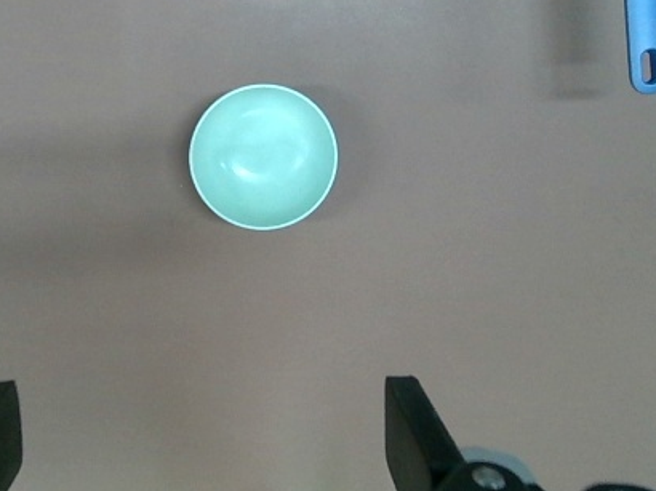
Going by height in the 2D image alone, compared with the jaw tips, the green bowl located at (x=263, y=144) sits higher.
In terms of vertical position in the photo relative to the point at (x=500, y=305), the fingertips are further down.
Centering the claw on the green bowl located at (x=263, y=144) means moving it 1.3 inches right and 1.1 inches up.
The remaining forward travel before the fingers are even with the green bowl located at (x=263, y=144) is 17.6 inches.
